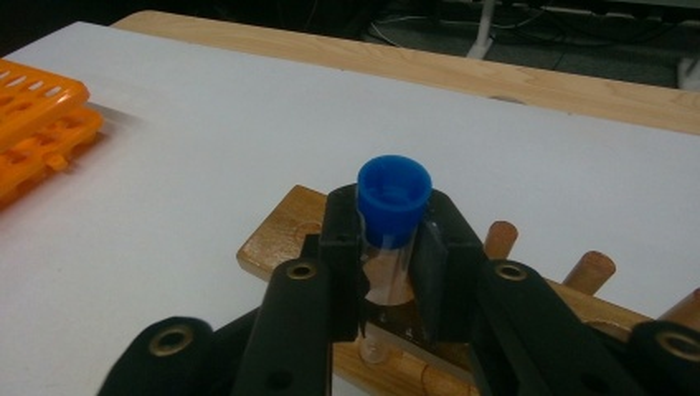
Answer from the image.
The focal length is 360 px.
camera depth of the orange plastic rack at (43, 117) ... 0.25 m
